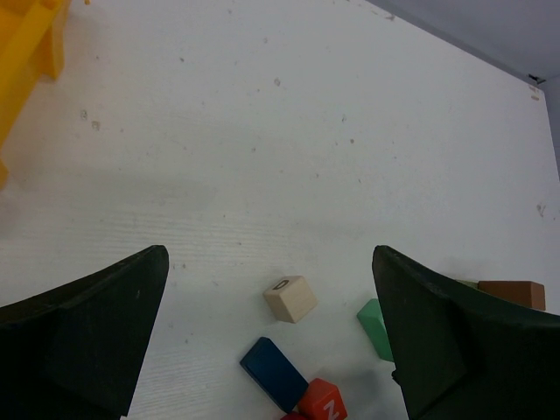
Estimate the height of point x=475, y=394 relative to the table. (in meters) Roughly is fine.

Its height is 0.24 m.

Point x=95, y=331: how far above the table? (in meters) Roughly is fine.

It's 0.18 m up.

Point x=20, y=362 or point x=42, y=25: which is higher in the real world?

It's point x=20, y=362.

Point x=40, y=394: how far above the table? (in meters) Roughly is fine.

It's 0.19 m up.

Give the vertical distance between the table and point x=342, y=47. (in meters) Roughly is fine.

Its height is 0.00 m.

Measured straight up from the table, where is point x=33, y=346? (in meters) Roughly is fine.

It's 0.20 m up.

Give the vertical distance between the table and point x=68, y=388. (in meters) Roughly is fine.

It's 0.18 m up.

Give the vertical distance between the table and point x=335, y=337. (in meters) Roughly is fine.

It's 0.00 m up.

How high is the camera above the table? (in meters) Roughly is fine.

It's 0.28 m up.

